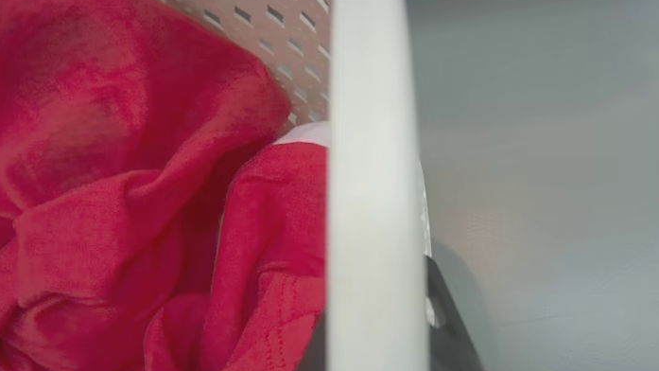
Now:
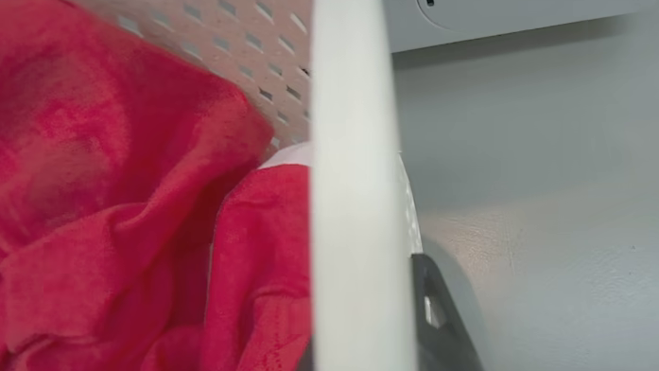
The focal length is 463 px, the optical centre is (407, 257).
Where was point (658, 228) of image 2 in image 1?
out of view
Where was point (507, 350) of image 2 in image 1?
[516, 266]
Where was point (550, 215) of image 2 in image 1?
[563, 135]
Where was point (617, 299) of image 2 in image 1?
[628, 217]
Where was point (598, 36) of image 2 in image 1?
out of view
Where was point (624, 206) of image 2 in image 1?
[637, 128]
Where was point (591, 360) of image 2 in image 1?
[600, 276]
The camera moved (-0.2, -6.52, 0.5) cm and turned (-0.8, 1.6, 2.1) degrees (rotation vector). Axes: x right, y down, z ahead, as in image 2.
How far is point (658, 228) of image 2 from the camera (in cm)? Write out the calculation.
In image 1: out of view, so can't triangulate
Depth by eye ≈ 31.2 cm
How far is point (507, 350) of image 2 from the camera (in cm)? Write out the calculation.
In image 1: (516, 266)
Lens distortion: small
With the camera's turn undone = (516, 266) rotated by (0.8, -1.6, -2.1) degrees = (503, 256)
Shift in y = 256 - 350 = -94 px
Pixels from centre = 256 - 257 = -1 px
Depth = (focal length · move down - pixels from centre · move ahead) / shift = (463 · (-6.52) - (-1) · 0.5) / (-94) = (-3018.76 - (-0.5)) / (-94) = -3018.26 / (-94) = 32.1 cm
